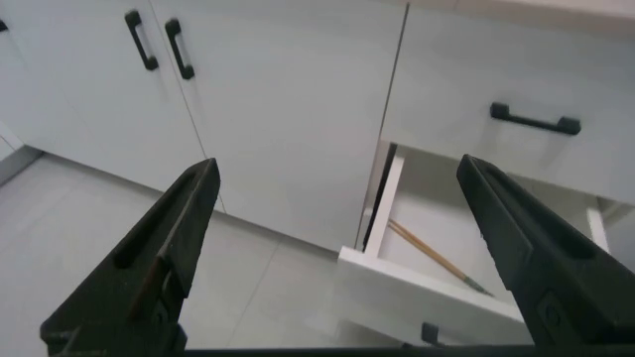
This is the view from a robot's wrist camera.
- camera-to-drawer seen at [382, 203] distance (m): 0.512
- distance camera to the chopsticks seen at [437, 258] (m): 0.596
- farther item, point [227, 145] vs point [205, 80]: point [227, 145]
